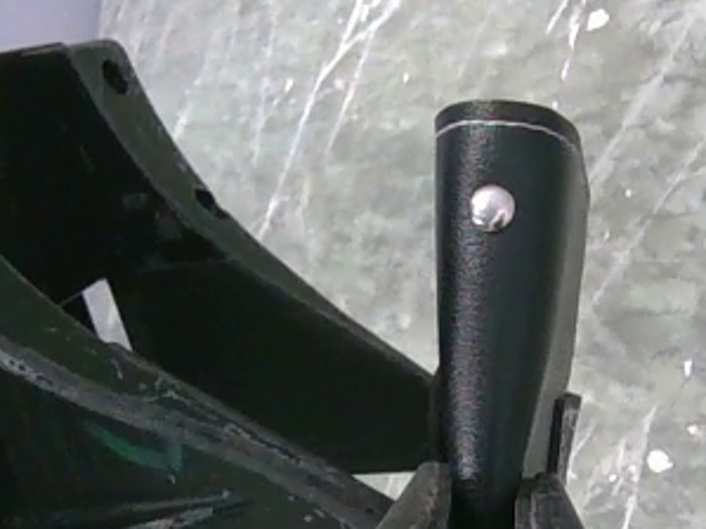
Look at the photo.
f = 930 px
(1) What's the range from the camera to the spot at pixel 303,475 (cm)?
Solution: 15.6 cm.
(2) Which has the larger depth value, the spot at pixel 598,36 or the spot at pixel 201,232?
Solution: The spot at pixel 598,36.
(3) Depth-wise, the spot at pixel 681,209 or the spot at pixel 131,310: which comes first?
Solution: The spot at pixel 131,310.
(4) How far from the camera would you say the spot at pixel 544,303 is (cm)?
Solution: 13.1 cm.
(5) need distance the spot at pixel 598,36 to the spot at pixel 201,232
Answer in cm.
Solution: 15.5 cm.
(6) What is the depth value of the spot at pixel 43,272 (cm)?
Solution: 20.6 cm.
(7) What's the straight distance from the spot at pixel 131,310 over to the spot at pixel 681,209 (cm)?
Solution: 15.0 cm.
